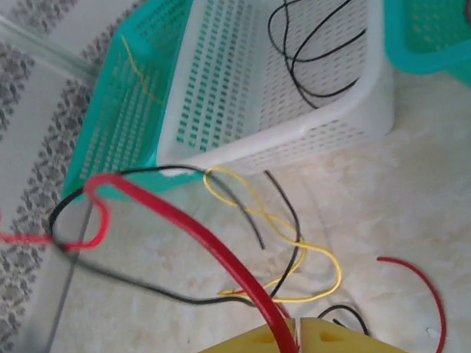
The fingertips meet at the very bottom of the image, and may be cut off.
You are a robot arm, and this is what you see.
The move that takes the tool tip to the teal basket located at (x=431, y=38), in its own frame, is 102 mm right, 56 mm up and 223 mm forward.
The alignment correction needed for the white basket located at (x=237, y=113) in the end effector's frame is 65 mm left and 44 mm down.
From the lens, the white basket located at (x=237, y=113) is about 477 mm away.
